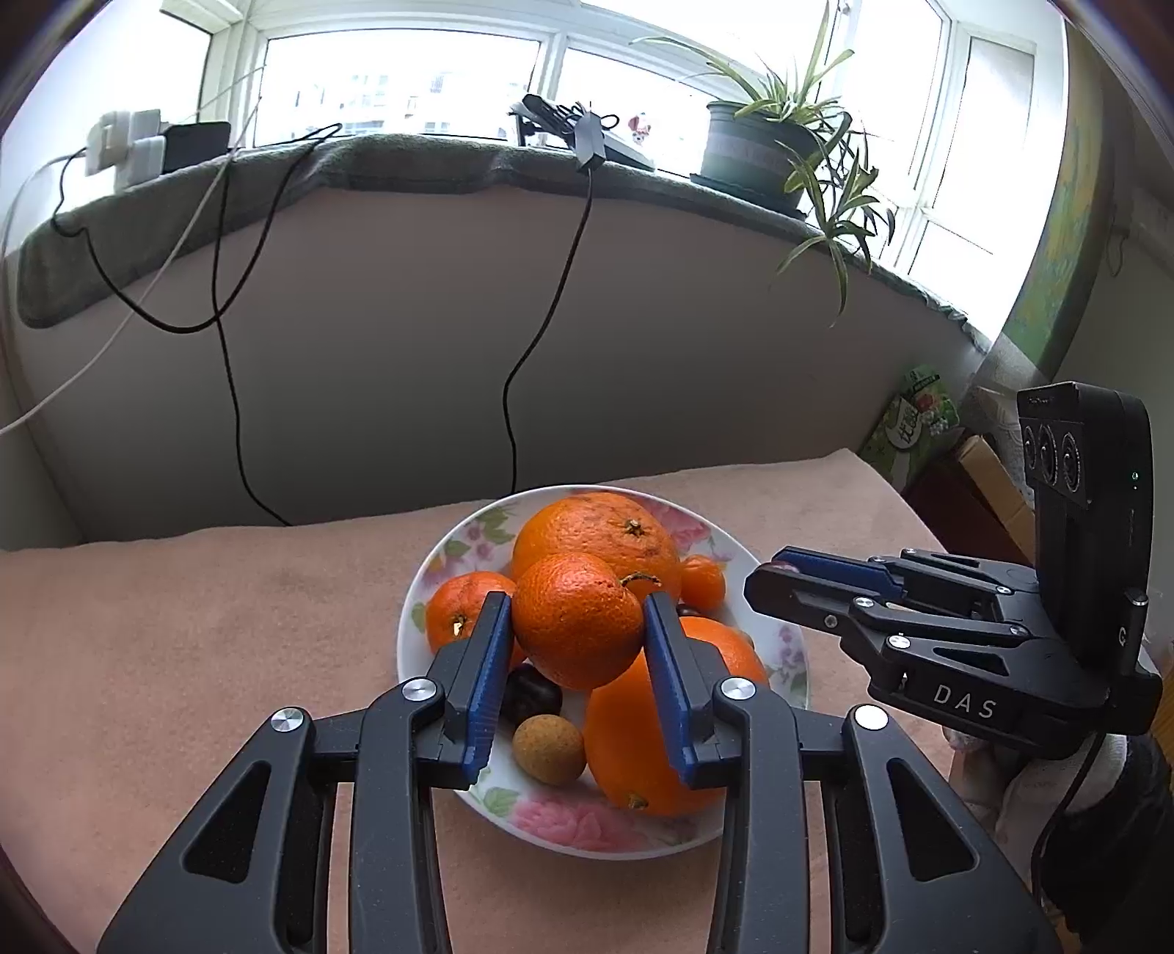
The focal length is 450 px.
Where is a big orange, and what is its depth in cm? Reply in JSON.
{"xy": [594, 531], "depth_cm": 17.4}
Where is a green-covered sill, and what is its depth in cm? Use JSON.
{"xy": [439, 166], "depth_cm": 23.3}
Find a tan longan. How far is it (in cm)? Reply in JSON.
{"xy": [549, 748], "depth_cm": 13.5}
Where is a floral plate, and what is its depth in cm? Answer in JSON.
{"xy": [785, 646], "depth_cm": 18.8}
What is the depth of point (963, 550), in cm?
57.9
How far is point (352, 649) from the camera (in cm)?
17.4
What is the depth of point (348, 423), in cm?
32.7
